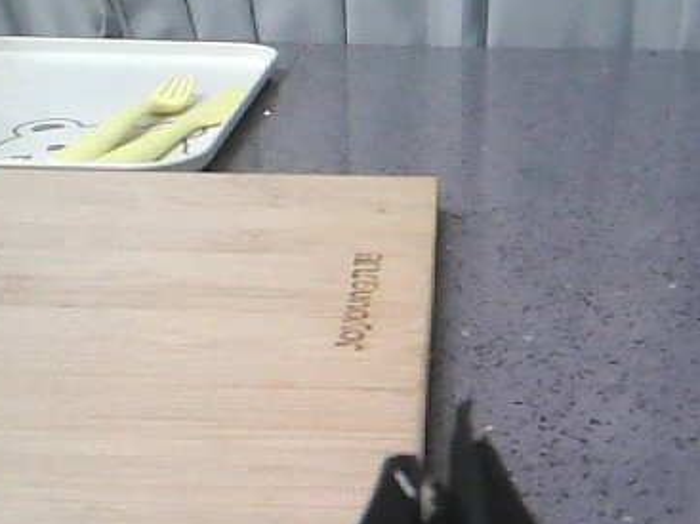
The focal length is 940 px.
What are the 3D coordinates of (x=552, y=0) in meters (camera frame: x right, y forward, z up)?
(0.158, 0.727, 0.204)

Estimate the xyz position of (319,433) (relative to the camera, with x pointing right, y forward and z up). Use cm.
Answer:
(-0.8, 24.7, -4.5)

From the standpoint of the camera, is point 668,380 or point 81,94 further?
point 81,94

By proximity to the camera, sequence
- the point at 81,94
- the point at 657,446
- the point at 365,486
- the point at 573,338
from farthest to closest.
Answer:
the point at 81,94, the point at 573,338, the point at 657,446, the point at 365,486

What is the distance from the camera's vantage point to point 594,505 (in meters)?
0.242

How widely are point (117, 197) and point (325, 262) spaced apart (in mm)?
113

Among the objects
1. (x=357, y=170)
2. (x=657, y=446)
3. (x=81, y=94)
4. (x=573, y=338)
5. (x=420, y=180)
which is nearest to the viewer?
(x=657, y=446)

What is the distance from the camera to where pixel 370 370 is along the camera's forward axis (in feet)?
0.900

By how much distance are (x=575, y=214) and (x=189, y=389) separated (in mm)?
224

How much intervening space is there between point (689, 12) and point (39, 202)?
1.720 feet

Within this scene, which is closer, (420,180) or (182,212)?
(182,212)

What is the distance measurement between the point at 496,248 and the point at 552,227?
0.036 m

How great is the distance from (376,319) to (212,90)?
0.348m

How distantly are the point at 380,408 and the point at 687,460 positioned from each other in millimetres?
88

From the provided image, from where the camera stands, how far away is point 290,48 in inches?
29.41

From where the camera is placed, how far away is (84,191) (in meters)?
0.412

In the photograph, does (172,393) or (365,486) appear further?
(172,393)

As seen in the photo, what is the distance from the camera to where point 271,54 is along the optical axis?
65.9cm

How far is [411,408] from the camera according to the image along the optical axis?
0.257 metres

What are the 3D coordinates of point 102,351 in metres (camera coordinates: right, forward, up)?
(-0.074, 0.289, -0.027)

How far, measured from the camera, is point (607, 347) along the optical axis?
316 millimetres

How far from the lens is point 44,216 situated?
0.388 m

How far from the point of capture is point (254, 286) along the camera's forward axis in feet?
1.072
